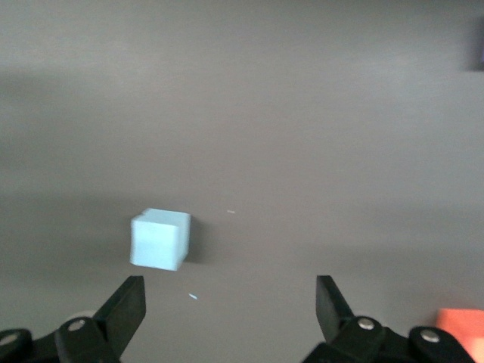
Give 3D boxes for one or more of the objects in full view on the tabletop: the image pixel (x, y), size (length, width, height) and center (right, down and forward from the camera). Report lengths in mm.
1. light blue cube: [160, 238]; [66, 65, 61]; [-108, 74, 403] mm

